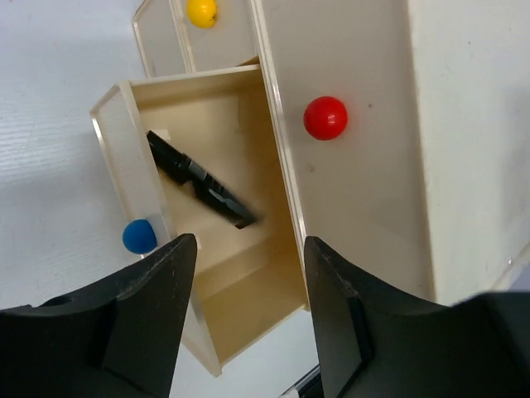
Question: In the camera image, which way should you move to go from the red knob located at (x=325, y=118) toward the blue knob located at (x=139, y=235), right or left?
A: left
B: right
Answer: A

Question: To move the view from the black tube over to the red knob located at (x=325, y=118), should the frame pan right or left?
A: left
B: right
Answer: B

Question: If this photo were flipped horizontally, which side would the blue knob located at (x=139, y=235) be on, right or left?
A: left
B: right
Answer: B

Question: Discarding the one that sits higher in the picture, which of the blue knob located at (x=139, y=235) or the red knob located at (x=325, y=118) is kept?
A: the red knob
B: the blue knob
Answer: B

